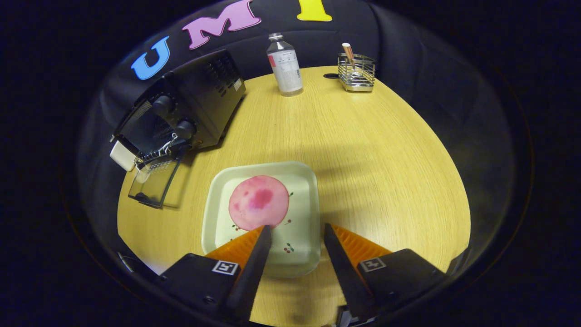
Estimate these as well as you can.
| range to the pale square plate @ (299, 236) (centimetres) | 16 |
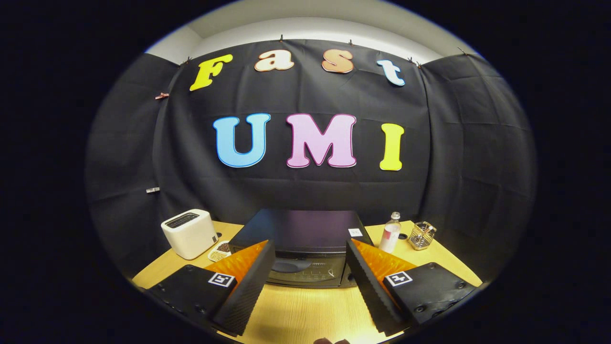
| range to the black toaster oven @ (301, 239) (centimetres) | 33 |
